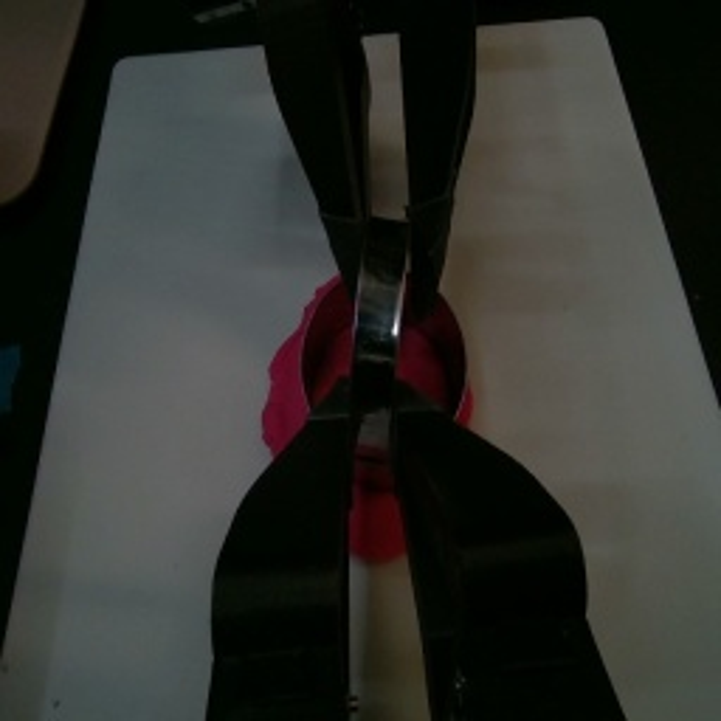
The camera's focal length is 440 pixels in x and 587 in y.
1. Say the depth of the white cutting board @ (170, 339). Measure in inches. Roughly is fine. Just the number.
6
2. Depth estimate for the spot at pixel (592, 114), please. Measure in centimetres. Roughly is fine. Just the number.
18
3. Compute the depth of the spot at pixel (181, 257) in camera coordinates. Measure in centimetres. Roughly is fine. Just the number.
16
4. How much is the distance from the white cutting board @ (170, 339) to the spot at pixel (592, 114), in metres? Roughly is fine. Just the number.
0.18
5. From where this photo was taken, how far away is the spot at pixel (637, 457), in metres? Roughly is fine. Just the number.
0.15
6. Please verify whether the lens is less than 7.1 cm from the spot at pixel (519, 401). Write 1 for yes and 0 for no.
0
